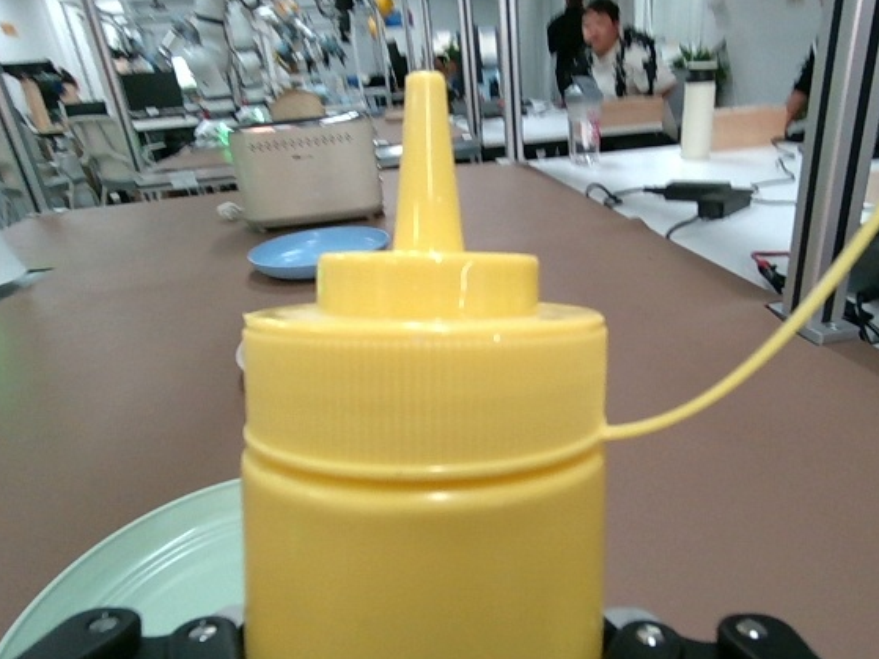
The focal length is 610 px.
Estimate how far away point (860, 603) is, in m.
0.29
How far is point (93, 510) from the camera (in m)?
0.40
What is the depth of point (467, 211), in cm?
110.9
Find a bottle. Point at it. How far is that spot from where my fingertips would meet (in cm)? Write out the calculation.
Where the fingertips would meet: pixel (449, 571), depth ≈ 16.4 cm
Bottle: pixel (423, 489), depth ≈ 8.5 cm
Ahead = object depth - fingertip depth = 8.5 - 16.4 = -7.9 cm
Right of the fingertips ≈ 0.2 cm
Down from the fingertips ≈ -4.0 cm
Total distance = sqrt(ahead^2 + right^2 + down^2) = sqrt((-7.9)^2 + 0.2^2 + (-4.0)^2) = 8.9 cm
